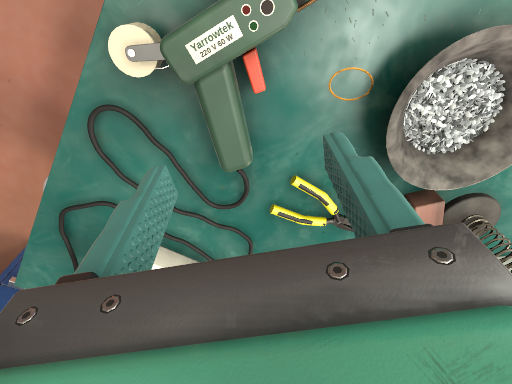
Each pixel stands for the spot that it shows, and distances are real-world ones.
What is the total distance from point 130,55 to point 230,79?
0.275ft

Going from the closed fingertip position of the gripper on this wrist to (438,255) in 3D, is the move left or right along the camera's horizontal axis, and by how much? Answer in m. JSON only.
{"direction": "right", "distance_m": 0.042}

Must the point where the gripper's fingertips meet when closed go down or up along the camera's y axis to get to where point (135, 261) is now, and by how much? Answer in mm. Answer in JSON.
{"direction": "down", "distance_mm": 40}

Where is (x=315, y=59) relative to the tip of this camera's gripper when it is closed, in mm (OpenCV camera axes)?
(62, -113, 119)

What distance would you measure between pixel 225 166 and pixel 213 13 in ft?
0.444

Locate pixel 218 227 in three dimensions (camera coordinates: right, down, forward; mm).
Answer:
(-50, 48, 380)

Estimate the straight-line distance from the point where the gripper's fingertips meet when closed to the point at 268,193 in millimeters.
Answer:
208

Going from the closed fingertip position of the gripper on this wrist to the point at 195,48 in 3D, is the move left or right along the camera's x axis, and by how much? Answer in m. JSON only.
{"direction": "left", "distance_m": 0.044}

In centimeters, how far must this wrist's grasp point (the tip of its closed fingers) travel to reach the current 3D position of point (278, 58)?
16.5

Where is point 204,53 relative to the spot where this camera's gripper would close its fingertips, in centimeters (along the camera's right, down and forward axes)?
(-3.7, -10.0, 8.1)

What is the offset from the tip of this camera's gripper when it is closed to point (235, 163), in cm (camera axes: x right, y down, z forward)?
(-1.6, -1.6, 14.1)

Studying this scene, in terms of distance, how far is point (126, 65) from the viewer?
242mm

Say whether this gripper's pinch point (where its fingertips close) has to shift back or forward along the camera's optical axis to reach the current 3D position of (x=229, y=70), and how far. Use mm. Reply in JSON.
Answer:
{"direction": "forward", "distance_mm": 92}

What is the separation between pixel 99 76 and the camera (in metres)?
0.275

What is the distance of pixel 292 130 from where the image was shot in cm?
31.1

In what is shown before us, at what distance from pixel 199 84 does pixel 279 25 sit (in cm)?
8.2

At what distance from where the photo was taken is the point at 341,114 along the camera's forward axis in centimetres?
30.2

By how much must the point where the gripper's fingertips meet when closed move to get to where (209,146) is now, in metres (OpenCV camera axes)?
(-0.047, -0.037, 0.167)

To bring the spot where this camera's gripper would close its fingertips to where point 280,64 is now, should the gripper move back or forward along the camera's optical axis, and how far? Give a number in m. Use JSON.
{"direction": "forward", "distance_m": 0.121}

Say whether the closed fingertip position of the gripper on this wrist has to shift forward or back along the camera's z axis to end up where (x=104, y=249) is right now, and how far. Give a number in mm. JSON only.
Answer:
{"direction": "back", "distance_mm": 52}
